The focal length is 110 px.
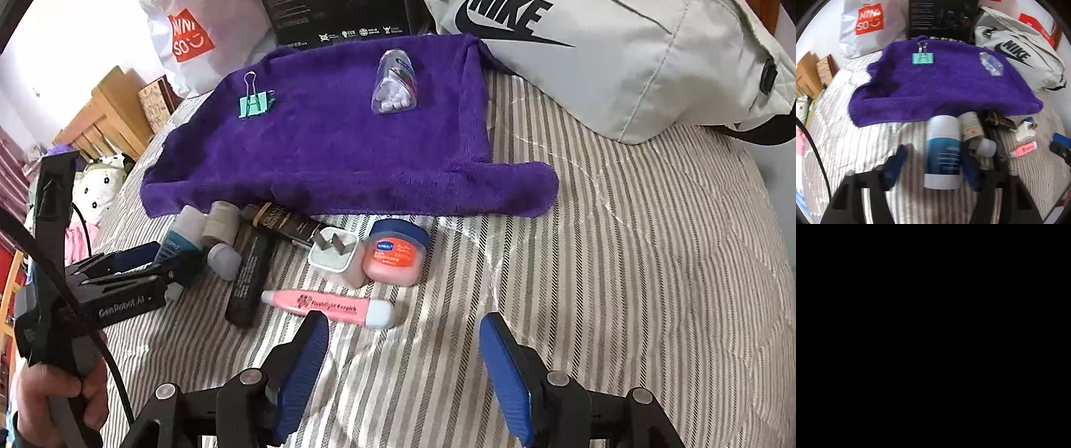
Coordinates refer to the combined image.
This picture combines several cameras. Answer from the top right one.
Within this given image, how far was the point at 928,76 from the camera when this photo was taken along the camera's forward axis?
185mm

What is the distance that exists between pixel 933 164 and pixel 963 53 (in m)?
0.280

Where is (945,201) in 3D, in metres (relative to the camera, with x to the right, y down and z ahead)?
(0.015, 0.093, 0.093)

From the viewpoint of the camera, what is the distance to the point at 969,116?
0.121m

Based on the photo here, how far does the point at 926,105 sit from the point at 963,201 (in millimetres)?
124

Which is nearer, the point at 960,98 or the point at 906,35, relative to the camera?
the point at 960,98

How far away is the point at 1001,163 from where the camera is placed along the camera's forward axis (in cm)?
10.8

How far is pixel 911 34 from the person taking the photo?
0.261 meters

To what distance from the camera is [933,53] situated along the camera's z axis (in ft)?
0.754

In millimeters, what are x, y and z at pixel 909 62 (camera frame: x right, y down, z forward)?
(-50, -127, 206)

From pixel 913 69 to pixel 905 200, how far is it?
218 millimetres

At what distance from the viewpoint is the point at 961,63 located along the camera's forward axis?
22.0 centimetres

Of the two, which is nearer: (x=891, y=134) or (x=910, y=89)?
(x=891, y=134)

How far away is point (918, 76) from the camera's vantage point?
183mm

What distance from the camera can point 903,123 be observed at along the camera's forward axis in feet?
0.463

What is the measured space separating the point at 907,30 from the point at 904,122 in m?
0.322

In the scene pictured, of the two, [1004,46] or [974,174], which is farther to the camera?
[1004,46]

